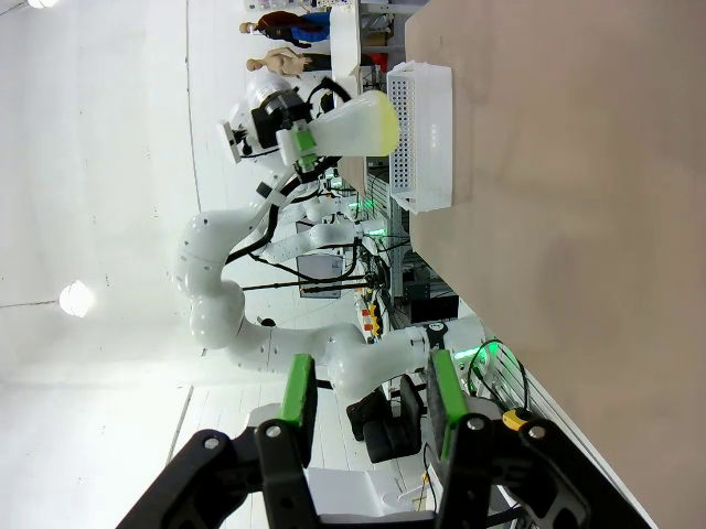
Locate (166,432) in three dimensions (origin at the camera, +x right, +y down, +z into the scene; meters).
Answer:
(-1.501, 1.288, 2.771)

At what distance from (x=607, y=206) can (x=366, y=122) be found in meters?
0.346

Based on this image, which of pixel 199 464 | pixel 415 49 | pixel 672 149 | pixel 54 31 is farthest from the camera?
pixel 54 31

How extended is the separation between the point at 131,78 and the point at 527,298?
4.298 meters

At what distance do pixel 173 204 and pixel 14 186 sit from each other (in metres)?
2.050

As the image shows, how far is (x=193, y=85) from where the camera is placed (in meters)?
3.525

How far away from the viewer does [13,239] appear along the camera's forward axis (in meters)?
3.463

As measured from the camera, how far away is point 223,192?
3.967 meters

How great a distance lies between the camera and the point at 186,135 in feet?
12.129

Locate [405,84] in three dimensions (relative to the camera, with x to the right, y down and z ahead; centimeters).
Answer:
(11.1, -41.2, 81.9)

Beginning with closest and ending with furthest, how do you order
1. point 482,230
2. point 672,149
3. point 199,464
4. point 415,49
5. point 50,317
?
1. point 199,464
2. point 672,149
3. point 482,230
4. point 415,49
5. point 50,317

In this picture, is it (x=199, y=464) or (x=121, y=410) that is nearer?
(x=199, y=464)

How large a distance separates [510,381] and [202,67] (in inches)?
156.35

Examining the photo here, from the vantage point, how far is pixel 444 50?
66.7cm

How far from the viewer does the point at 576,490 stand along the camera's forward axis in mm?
82

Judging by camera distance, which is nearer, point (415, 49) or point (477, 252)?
point (477, 252)

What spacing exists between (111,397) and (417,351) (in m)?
3.304

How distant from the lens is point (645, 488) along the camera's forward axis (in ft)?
0.899

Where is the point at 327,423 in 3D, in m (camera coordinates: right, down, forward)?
(-0.205, 1.129, 2.809)

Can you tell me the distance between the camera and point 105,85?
10.816 ft

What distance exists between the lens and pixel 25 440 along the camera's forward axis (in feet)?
7.780

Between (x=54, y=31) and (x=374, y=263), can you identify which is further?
(x=54, y=31)

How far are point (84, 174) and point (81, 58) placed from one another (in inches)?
50.63
